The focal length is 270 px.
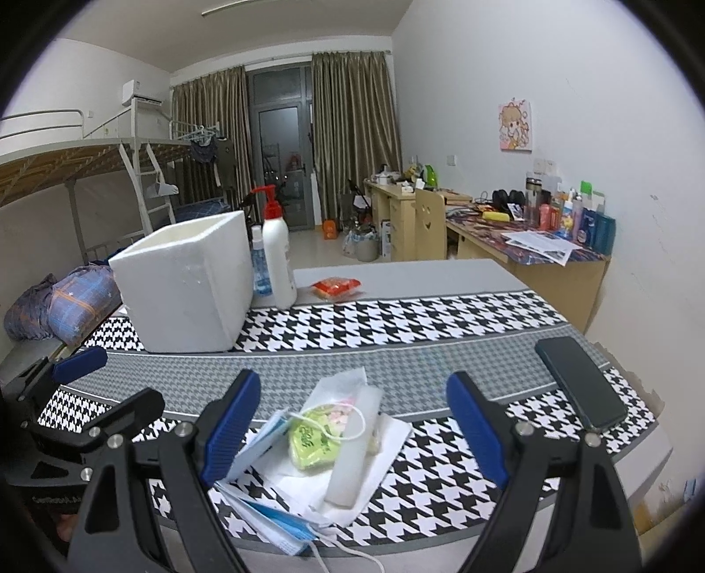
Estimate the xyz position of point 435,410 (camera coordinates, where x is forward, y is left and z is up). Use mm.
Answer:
(245, -82, -109)

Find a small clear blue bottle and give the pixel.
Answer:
(259, 265)

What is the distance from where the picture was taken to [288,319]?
41.1cm

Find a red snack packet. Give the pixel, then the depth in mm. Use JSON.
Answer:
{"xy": [336, 285], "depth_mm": 449}

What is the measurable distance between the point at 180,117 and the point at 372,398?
4.593m

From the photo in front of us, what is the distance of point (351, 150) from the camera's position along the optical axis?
334.1 centimetres

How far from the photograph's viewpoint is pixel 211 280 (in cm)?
29.3

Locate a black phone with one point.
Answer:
(581, 378)

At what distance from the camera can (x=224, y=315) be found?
32.7 centimetres

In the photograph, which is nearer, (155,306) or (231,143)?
(155,306)

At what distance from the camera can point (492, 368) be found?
286 mm

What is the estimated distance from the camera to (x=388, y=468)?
0.189 m

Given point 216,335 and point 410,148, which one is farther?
point 410,148

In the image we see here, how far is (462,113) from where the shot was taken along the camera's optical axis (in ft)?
5.138

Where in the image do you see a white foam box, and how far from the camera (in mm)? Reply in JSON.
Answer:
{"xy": [184, 281], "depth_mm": 284}

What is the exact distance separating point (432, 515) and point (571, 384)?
21.6cm

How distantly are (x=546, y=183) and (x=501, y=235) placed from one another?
1.579ft

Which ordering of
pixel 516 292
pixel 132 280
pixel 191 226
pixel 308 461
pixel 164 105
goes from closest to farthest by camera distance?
pixel 308 461 < pixel 132 280 < pixel 191 226 < pixel 516 292 < pixel 164 105

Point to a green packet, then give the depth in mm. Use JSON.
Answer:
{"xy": [316, 440], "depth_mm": 195}

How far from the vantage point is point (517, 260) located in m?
0.605

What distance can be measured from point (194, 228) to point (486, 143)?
70.01 inches

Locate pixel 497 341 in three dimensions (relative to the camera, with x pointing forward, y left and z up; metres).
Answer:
(0.329, -0.197, -0.056)
